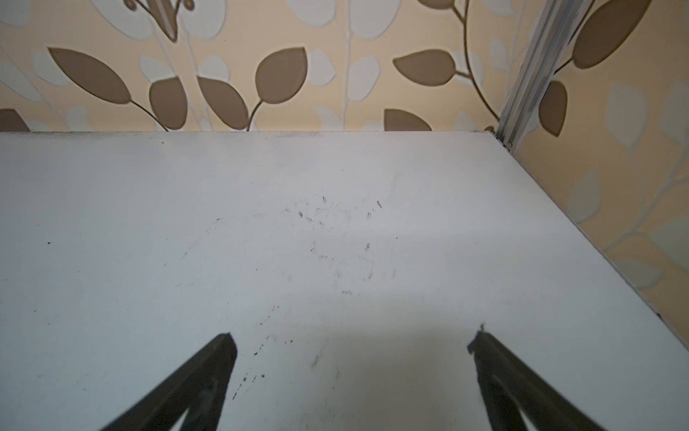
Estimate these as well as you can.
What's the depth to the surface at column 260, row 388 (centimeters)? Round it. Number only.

17

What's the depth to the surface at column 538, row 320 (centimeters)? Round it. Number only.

20

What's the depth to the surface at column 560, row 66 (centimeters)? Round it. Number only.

37

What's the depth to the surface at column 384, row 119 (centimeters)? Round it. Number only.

47

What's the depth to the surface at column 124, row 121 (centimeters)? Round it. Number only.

49

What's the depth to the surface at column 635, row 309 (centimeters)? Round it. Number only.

20

